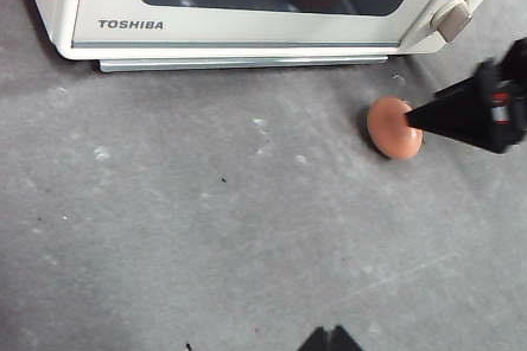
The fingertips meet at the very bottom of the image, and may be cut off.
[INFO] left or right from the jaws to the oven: Left
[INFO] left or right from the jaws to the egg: Right
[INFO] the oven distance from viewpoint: 33.9 cm
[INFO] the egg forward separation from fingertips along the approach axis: 35.1 cm
